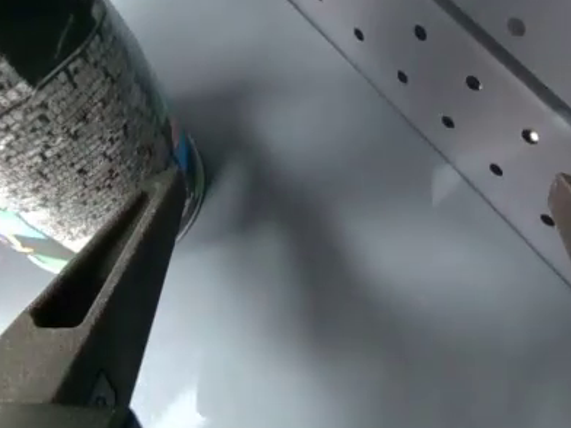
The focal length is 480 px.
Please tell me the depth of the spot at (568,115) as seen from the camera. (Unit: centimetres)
It's roughly 11.6 cm from the lens.

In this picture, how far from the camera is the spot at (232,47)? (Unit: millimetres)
199 mm from the camera.

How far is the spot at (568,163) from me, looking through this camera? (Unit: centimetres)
The depth is 12.6 cm.

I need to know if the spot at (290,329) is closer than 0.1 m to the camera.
No

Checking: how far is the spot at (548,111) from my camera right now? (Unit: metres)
Roughly 0.120 m from the viewpoint.

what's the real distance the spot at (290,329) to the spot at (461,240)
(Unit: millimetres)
About 72 mm.

